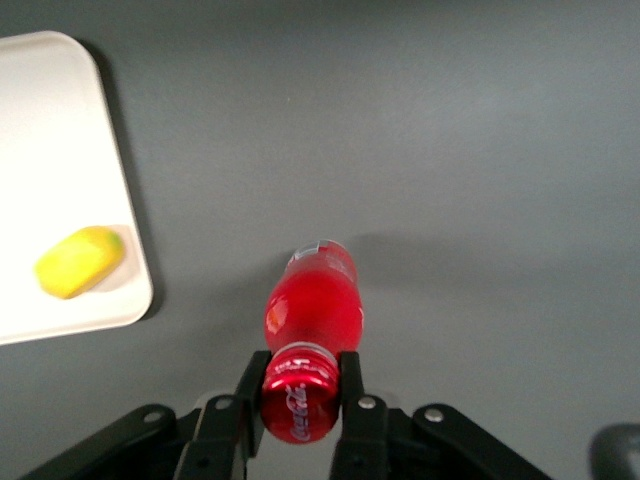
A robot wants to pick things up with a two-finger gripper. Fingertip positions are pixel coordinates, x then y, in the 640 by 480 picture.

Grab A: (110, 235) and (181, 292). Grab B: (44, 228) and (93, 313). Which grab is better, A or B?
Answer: B

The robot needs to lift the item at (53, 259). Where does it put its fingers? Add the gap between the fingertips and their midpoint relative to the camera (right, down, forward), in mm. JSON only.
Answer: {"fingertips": [[62, 230], [115, 286]], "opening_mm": 67, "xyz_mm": [-211, 16, 343]}

